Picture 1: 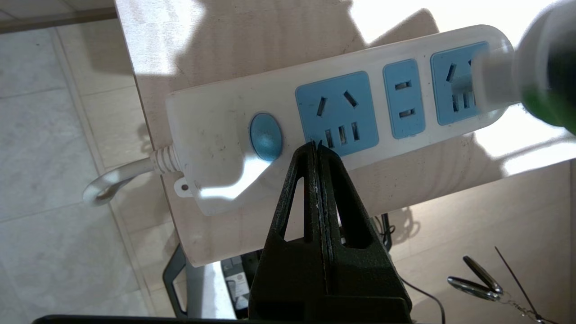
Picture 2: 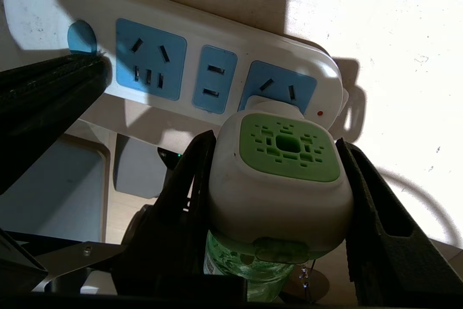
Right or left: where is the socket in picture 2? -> left
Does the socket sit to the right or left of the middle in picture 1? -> right
